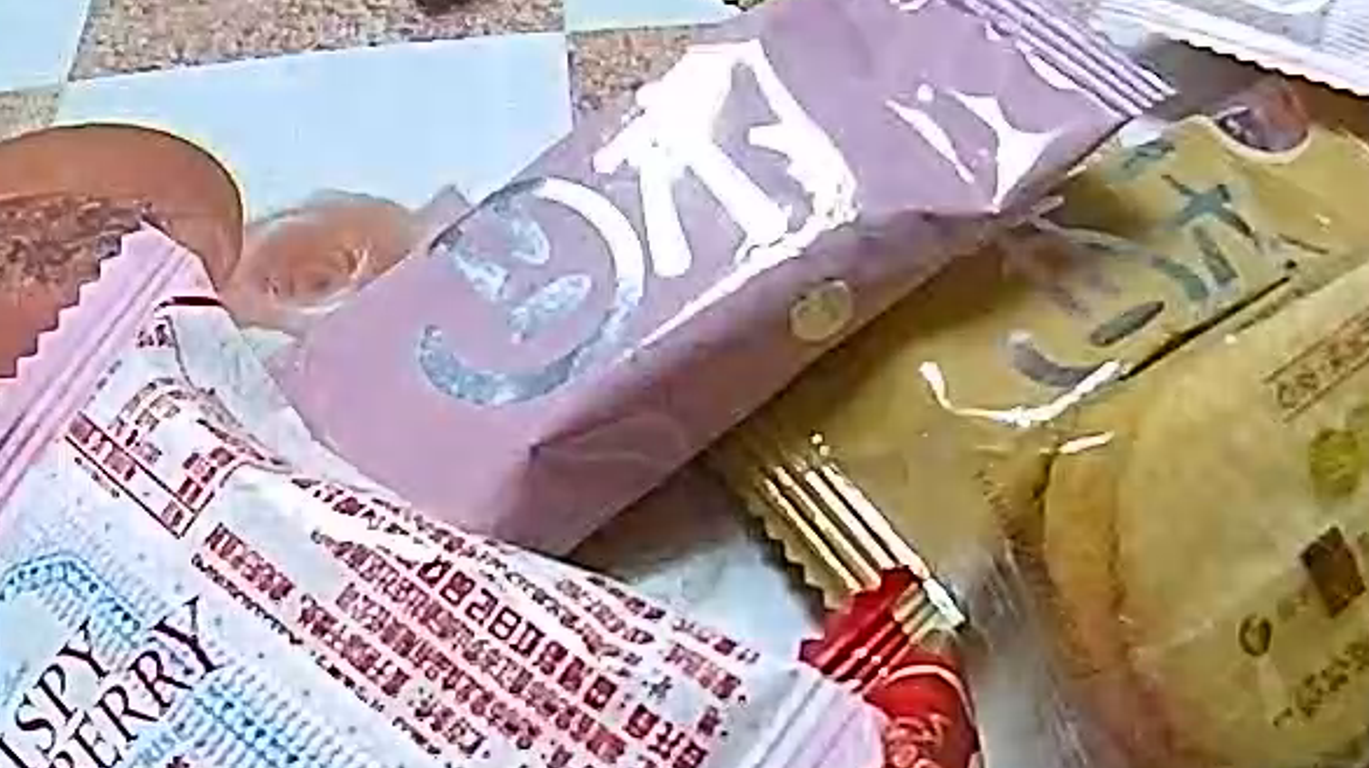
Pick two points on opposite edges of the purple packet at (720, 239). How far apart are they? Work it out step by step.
Real span ≈ 2.9 cm
Endpoints: (623, 107), (811, 363)
Apparent span = √((811 - 623)² + (363 - 107)²) = 318 px
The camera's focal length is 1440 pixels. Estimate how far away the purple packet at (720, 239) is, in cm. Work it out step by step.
Depth = focal length × real span / apparent span = 1440 × 2.9 / 318 = 13.1 cm
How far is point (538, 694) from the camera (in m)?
0.10
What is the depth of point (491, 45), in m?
0.17
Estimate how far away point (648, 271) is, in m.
0.12
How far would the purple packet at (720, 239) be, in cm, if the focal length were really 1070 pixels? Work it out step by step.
Depth = focal length × real span / apparent span = 1070 × 2.9 / 318 = 9.8 cm
